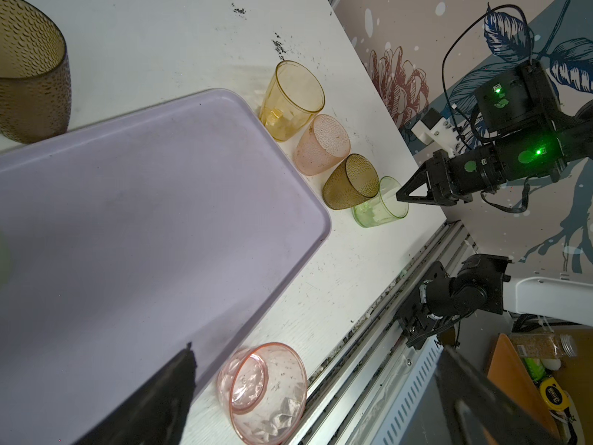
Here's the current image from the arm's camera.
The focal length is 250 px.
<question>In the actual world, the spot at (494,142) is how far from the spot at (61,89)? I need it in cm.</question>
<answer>It comes to 46.8 cm.</answer>
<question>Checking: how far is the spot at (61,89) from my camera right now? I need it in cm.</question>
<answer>22.2 cm.</answer>
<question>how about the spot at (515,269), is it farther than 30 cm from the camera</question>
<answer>Yes</answer>
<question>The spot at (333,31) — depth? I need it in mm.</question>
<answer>About 643 mm.</answer>
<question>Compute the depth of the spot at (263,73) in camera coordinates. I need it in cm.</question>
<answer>45.9 cm, roughly.</answer>
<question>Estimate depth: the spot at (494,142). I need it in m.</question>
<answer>I'd say 0.311 m.</answer>
